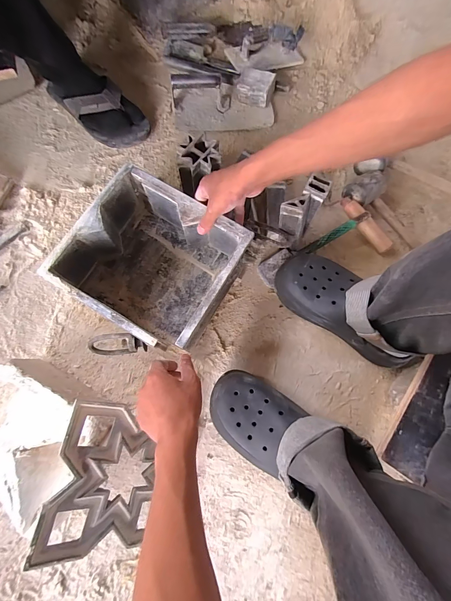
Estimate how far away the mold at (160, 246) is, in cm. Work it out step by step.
Edges: (82, 213), (220, 305)
Actual size ~ 28.9 cm
Size in pixels = sqrt((220 - 82)**2 + (305 - 213)**2) = 166 px
Focal length ~ 290 px
Distance = focal length * actual size / size in pixels = 290 * 28.9 / 166 = 50.5 cm
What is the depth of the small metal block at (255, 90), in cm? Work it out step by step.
Edges: (235, 83), (274, 90)
Actual size ~ 9.0 cm
Size in pixels = sqrt((274 - 235)**2 + (90 - 83)**2) = 40 px
Distance = focal length * actual size / size in pixels = 290 * 9.0 / 40 = 65.2 cm
